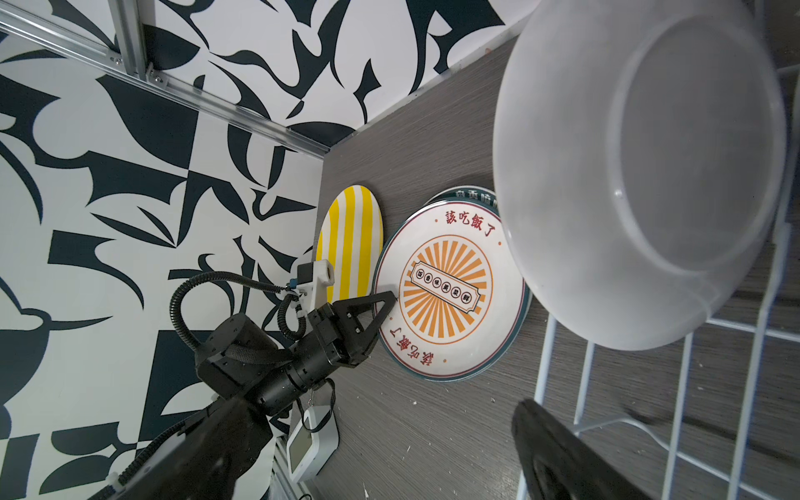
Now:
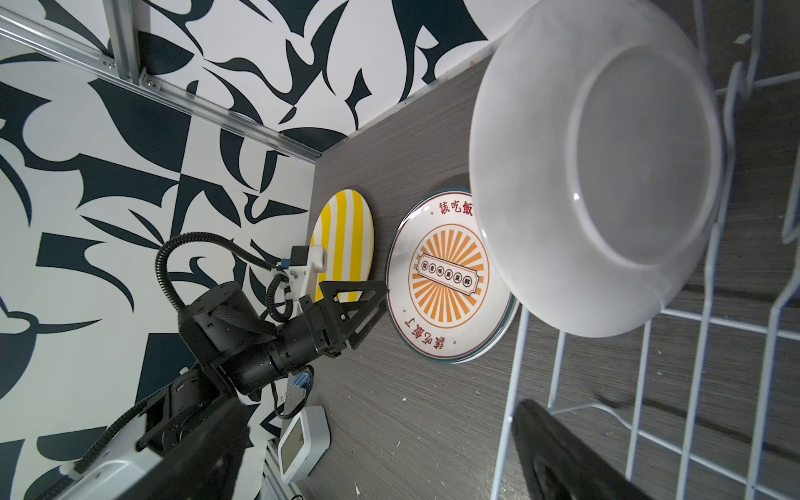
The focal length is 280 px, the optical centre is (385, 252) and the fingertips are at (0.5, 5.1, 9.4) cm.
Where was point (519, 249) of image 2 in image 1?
[547, 252]
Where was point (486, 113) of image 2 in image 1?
[513, 98]
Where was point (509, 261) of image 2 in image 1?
[535, 269]
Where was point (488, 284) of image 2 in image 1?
[490, 301]
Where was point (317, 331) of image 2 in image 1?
[328, 343]
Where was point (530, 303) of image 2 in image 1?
[557, 311]
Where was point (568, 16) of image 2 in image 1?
out of view
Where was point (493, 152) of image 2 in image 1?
[519, 142]
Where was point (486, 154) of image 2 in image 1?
[512, 145]
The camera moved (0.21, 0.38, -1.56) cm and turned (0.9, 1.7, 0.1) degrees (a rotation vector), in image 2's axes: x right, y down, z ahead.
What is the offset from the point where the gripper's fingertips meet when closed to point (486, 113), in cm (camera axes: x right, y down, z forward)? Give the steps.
Match in image 1: (513, 98)
Lens distortion: small
Corrected for the turn = (513, 98) rotated by (-0.9, -1.7, -0.1) degrees = (502, 105)
Parallax in x = 502 − 486 = 16 px
Pixels from centre = 502 − 385 = 117 px
Depth = (focal length × move right − pixels from centre × move ahead) ÷ parallax = (280 × 0.21 − 117 × (-1.56)) ÷ 16 = (58.8 − (-182.52)) ÷ 16 = 241.32 ÷ 16 = 15.1 cm
Right of the camera ≈ 5.5 cm
Down from the camera ≈ -7.0 cm
From the fingertips = (right, down, depth) − fingertips = (5.5, -7.0, 15.1) − (0.5, 5.1, 9.4) = (5.0, -12.1, 5.7) cm
Between the fingers? no
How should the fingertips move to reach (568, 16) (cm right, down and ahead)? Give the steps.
Match in image 1: out of view, so can't triangulate
Depth ≈ 13.5 cm
Right of the camera ≈ 8.9 cm
Down from the camera ≈ -10.6 cm
From the fingertips = (right, down, depth) − fingertips = (8.9, -10.6, 13.5) − (0.5, 5.1, 9.4) = (8.4, -15.7, 4.1) cm
Between the fingers? no
